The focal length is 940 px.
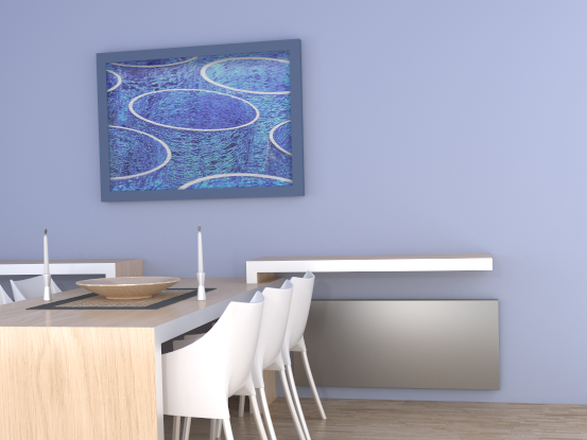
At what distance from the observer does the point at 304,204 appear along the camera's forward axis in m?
5.54

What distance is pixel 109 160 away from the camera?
5.69m

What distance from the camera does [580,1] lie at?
5239mm

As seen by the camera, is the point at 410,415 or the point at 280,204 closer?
the point at 410,415

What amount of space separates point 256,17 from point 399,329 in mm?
1998

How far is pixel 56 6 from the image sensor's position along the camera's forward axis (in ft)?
19.0

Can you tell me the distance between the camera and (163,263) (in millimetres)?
5705

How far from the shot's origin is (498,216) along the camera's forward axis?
5337 mm

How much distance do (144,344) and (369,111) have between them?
103 inches

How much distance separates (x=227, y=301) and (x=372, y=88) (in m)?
1.80

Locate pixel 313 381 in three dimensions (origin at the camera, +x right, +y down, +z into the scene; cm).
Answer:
(11, 86, 498)

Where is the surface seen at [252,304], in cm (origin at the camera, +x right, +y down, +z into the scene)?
(-15, 32, 348)

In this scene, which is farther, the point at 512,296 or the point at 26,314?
the point at 512,296

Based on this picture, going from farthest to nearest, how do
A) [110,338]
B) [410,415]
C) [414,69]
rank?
1. [414,69]
2. [410,415]
3. [110,338]

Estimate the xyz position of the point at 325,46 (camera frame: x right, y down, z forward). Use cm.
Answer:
(18, -100, 550)

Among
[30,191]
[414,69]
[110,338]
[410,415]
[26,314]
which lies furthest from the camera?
[30,191]

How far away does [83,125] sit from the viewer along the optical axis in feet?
19.0

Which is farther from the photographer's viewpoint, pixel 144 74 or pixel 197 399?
pixel 144 74

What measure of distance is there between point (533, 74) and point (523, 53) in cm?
13

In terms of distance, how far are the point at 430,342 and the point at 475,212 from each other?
77cm

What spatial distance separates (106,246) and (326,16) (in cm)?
192

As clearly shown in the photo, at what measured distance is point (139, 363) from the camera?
328cm

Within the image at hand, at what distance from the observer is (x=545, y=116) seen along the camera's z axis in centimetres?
528
